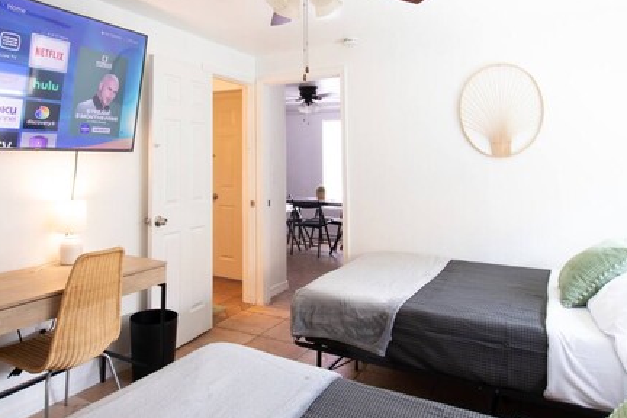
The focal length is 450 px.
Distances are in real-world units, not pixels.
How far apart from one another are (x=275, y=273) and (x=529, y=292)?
2.49 m

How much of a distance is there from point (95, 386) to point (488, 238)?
9.93ft

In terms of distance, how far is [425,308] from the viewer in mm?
2453

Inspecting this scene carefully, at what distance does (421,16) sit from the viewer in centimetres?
331

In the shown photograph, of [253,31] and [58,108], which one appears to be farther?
[253,31]

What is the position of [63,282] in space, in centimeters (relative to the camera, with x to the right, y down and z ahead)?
(-128, 38, 217)

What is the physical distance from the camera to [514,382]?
2.22 meters

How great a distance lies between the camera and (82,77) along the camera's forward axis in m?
2.41

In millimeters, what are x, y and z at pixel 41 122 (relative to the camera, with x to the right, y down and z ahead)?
(-1479, -469, 2254)

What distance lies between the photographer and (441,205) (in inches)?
150

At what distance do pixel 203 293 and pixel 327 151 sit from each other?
5265 millimetres

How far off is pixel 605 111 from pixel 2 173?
3.87m

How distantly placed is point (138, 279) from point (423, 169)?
2450mm

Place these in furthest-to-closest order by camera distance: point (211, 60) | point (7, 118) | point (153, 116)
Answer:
point (211, 60)
point (153, 116)
point (7, 118)

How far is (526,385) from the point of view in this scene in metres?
2.20

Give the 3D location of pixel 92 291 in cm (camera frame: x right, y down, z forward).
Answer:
(-110, 41, 212)

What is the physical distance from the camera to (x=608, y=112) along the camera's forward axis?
11.0 ft

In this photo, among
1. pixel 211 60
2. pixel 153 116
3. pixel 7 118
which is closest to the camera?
pixel 7 118

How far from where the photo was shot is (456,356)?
2.32 m

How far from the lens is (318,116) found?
27.9 feet

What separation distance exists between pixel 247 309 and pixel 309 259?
2.48m

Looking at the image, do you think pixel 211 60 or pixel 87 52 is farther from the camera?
pixel 211 60

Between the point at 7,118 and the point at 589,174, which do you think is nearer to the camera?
the point at 7,118
